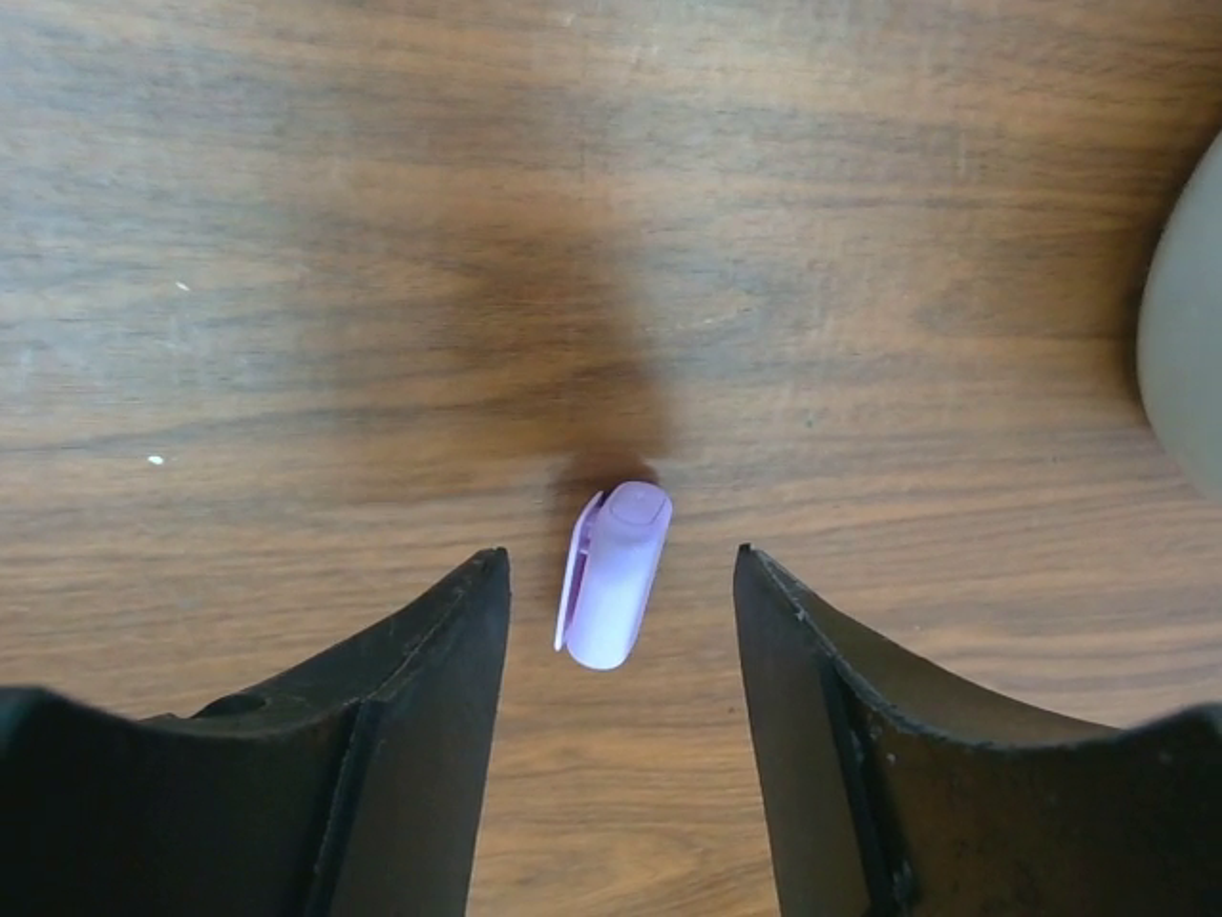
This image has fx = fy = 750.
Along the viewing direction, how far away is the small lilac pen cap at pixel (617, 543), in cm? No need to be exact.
16
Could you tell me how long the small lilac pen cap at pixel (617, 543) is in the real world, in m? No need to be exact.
0.04
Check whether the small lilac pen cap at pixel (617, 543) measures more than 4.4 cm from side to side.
no
